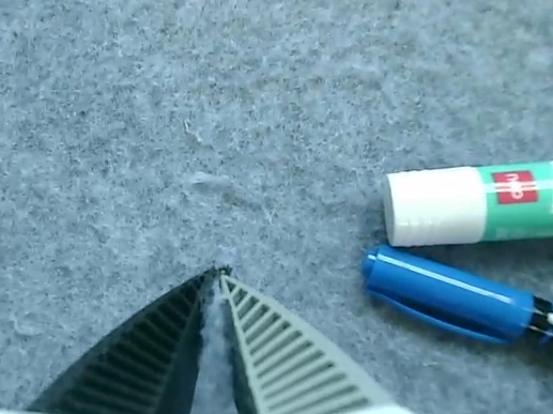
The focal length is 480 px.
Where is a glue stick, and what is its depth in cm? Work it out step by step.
Location: (459, 204)
Edges: (476, 167), (482, 240)
Span in pixels = √((482 - 476)² + (240 - 167)²) = 73 px
Real span ≈ 1.9 cm
Depth = focal length × real span / span in pixels = 480 × 1.9 / 73 = 12.5 cm
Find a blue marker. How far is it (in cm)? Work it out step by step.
Location: (461, 303)
Edges: (458, 332), (476, 276)
Span in pixels = √((476 - 458)² + (332 - 276)²) = 59 px
Real span ≈ 1.5 cm
Depth = focal length × real span / span in pixels = 480 × 1.5 / 59 = 12.2 cm
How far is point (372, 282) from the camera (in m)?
0.130
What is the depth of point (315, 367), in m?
0.095
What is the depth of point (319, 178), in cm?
14.6
